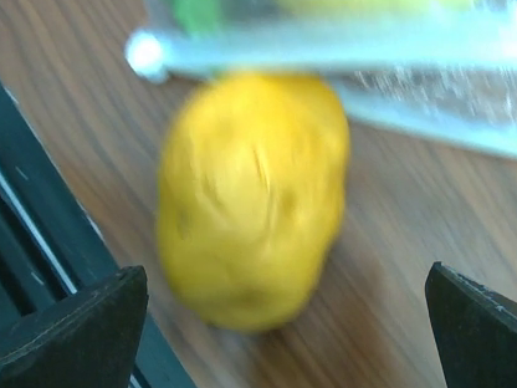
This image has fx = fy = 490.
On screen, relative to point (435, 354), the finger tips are higher.
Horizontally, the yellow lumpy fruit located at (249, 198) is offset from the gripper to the left.
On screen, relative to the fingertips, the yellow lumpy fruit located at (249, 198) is higher.
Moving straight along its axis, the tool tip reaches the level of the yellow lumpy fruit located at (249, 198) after 0.5 in.
